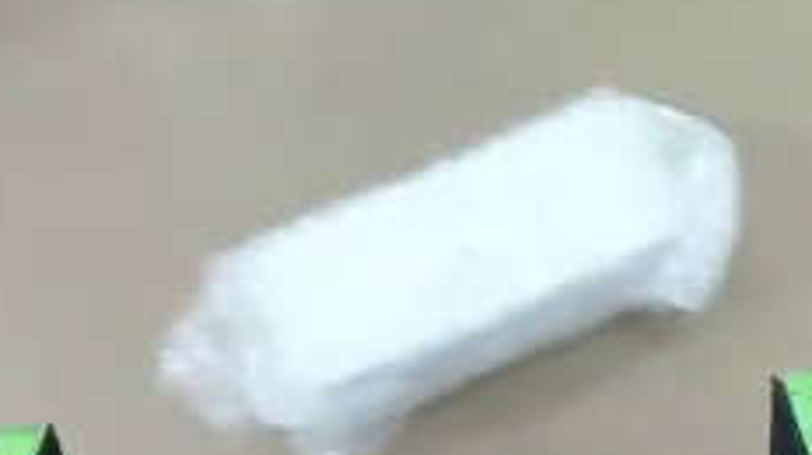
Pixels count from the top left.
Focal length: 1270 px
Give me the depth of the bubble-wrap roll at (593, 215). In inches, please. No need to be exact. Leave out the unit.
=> 15
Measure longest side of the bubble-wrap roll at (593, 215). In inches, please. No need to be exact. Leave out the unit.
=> 7
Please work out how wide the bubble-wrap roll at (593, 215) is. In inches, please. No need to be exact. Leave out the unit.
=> 3
